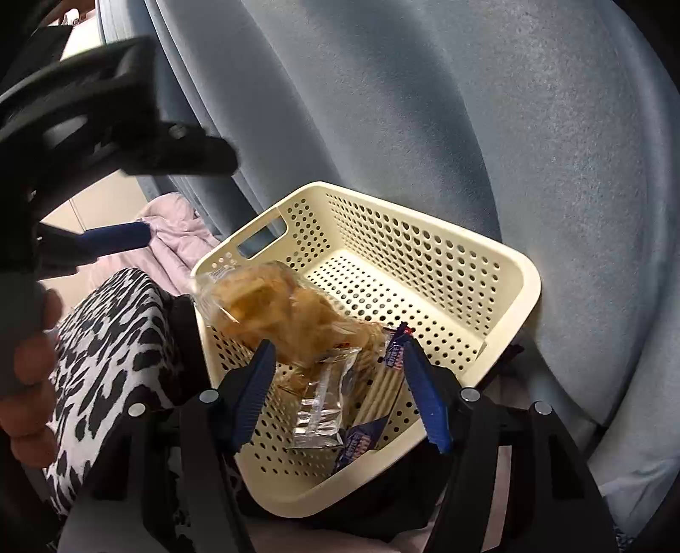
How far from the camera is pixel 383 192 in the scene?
8.87 inches

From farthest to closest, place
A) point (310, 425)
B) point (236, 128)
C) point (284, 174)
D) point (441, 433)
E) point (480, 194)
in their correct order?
point (284, 174), point (236, 128), point (480, 194), point (310, 425), point (441, 433)

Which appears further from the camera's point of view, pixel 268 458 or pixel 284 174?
pixel 284 174

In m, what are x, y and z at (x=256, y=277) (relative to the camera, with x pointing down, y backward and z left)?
(-0.001, -0.219, 0.070)

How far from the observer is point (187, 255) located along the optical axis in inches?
26.56

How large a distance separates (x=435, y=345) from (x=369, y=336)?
6.0 cm

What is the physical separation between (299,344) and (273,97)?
29.6cm

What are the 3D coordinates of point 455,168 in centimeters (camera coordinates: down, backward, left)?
(-8.5, -17.4, -9.1)

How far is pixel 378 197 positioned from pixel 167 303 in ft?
0.848

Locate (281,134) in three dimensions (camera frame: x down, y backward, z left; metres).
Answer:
(-0.188, -0.297, 0.073)

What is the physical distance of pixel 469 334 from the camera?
208 millimetres

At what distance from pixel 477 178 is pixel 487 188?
0.037 ft

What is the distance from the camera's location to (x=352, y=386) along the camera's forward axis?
18.2 centimetres

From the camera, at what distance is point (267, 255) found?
1.067ft

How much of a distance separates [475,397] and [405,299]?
20.0 cm

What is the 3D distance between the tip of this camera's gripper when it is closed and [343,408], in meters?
0.060

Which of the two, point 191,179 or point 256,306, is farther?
point 191,179

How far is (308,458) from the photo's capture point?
0.158 meters

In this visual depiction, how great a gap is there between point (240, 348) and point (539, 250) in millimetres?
230

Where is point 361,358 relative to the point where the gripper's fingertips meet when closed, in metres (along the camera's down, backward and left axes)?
(0.028, -0.076, -0.018)

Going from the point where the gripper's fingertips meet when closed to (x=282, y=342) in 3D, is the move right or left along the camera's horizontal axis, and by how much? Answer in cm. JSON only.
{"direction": "left", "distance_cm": 4.7}

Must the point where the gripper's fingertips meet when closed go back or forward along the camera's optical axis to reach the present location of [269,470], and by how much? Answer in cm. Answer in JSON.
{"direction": "back", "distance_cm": 2.0}

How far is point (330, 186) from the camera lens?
0.961 feet

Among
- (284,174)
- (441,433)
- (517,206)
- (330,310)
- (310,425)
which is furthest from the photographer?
(284,174)

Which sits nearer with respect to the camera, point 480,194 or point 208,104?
point 480,194

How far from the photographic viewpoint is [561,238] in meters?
0.085

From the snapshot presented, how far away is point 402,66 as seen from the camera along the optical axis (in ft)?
0.462
